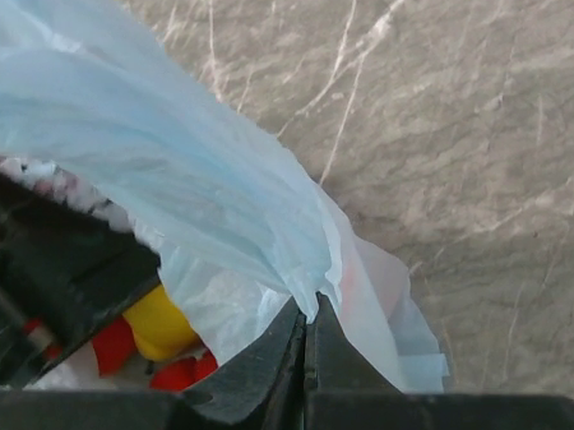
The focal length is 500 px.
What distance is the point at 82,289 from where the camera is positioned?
221mm

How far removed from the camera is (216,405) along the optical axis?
0.071 metres

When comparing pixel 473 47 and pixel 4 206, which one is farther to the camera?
pixel 473 47

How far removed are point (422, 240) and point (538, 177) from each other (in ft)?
0.227

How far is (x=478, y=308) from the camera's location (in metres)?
0.249

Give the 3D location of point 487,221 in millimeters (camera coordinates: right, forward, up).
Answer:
(108, 261, -3)

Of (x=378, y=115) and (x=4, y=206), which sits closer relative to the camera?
(x=4, y=206)

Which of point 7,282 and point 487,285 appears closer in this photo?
point 7,282

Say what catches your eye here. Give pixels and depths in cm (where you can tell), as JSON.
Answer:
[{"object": "yellow toy fruit", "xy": [158, 323], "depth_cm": 27.8}, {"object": "pale blue crinkly plastic bag", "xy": [139, 132]}]

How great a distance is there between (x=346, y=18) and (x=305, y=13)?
3.9 centimetres

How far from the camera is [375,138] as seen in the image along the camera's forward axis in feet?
1.040

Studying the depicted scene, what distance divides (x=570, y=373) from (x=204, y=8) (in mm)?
407

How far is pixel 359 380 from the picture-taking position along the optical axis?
3.21 inches

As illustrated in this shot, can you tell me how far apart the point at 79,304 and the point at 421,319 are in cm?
16.8

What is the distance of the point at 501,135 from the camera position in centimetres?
27.1

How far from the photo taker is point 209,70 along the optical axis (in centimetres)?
42.9

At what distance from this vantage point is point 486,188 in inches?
10.50

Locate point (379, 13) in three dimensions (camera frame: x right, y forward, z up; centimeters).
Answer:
(6.4, 34.7, 13.8)
